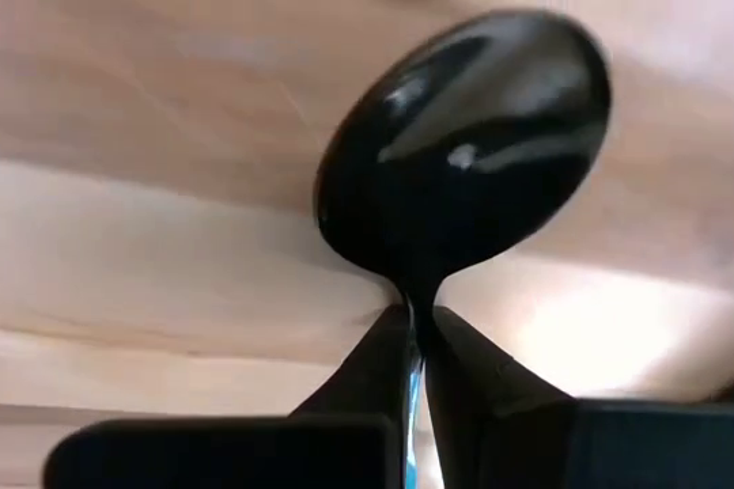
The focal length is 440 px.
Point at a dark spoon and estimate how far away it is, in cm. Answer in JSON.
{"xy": [466, 143], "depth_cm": 7.8}
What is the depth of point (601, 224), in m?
0.09
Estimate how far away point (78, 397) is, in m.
0.13
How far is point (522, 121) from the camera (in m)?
0.08
